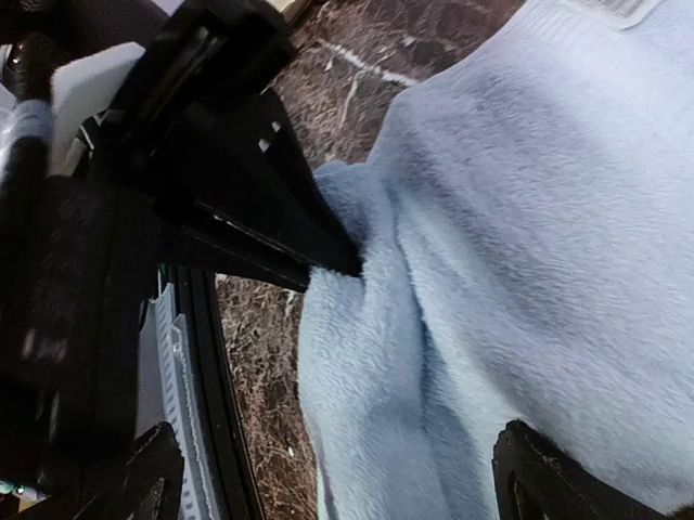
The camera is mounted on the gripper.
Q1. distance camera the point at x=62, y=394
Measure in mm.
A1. 30 millimeters

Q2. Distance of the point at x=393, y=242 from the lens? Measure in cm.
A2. 13.5 centimeters

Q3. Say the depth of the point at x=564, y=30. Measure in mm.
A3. 105 millimeters

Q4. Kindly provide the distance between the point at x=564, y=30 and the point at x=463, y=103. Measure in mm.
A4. 53 millimeters

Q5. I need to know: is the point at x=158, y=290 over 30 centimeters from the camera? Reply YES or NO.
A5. YES

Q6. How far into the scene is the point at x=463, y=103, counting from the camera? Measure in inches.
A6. 5.1 inches

